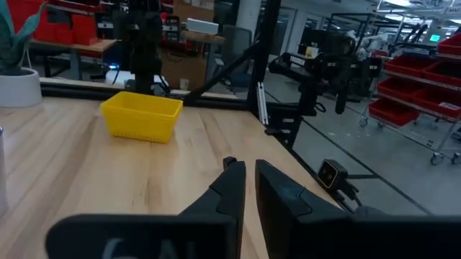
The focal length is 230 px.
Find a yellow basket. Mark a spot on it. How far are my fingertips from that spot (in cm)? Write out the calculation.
Where the fingertips would meet: pixel (254, 172), depth ≈ 11.0 cm
Yellow basket: pixel (141, 115), depth ≈ 48.0 cm
Ahead = object depth - fingertip depth = 48.0 - 11.0 = 37.0 cm
Right of the fingertips ≈ -19.7 cm
Down from the fingertips ≈ -5.3 cm
Straight-line distance = √(ahead² + right² + down²) = √(37.0² + (-19.7)² + (-5.3)²) = 42.3 cm
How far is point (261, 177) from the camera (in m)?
0.09
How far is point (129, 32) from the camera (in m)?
0.51
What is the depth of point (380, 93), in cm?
326.3
